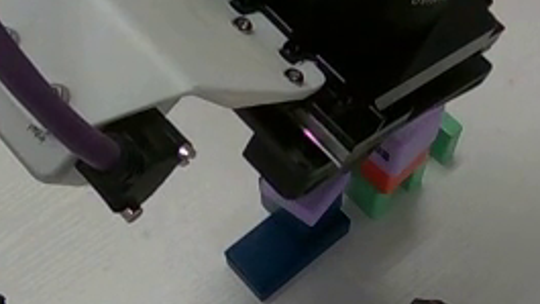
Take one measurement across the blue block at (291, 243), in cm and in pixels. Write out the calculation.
True size: about 3.2 cm
Edge pixels: (269, 216), (309, 265)
Apparent size = sqrt((309 - 269)^2 + (265 - 216)^2) = 63 px
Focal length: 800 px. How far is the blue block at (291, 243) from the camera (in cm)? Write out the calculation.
Depth = focal length * true size / apparent size = 800 * 3.2 / 63 = 40.6 cm
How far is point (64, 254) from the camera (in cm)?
42.3
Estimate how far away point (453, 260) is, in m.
0.405
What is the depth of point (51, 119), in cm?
16.9
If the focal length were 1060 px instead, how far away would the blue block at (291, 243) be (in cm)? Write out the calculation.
Depth = focal length * true size / apparent size = 1060 * 3.2 / 63 = 53.8 cm
